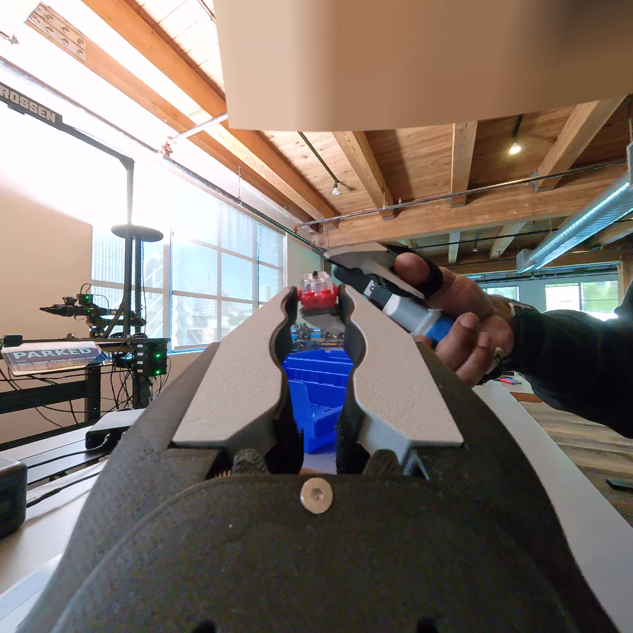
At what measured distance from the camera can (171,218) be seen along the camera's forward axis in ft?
9.95

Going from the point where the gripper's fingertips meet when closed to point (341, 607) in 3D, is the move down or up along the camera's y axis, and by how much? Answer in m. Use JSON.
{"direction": "down", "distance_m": 0.058}

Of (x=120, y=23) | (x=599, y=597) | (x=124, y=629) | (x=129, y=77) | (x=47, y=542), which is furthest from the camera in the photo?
(x=129, y=77)

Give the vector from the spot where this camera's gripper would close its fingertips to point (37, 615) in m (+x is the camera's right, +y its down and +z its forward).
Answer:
(-0.043, 0.062, -0.112)

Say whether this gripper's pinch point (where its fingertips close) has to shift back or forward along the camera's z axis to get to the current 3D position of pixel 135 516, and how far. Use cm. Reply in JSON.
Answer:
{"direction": "back", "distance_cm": 10.2}

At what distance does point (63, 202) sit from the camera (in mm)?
2118

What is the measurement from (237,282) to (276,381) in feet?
13.52

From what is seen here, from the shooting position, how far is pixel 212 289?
3586 millimetres

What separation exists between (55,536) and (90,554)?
1.028 ft

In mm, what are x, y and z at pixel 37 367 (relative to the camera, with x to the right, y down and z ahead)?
(-1096, 199, 1043)

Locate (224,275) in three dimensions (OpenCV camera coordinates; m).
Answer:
(-1.305, -0.588, 3.773)

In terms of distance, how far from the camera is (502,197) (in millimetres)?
4381

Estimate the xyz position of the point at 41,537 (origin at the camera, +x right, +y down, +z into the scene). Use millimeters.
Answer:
(-244, 197, 236)

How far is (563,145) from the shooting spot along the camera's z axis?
3236 millimetres

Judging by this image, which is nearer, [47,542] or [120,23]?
[47,542]

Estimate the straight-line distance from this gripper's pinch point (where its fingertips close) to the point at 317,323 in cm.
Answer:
4.6

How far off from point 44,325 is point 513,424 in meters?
2.83

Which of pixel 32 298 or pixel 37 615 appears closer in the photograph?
pixel 37 615

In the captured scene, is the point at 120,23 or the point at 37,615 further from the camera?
the point at 120,23

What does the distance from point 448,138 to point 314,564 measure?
4408mm

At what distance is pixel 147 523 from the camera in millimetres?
47

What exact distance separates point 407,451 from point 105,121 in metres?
3.21

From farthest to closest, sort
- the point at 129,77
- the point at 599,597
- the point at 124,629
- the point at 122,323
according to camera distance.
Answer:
the point at 129,77, the point at 122,323, the point at 599,597, the point at 124,629

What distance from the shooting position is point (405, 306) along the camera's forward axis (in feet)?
0.80

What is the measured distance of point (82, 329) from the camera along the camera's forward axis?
2174 mm

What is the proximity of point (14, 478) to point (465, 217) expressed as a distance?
556.5 centimetres

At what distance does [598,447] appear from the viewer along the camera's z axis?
6.678ft
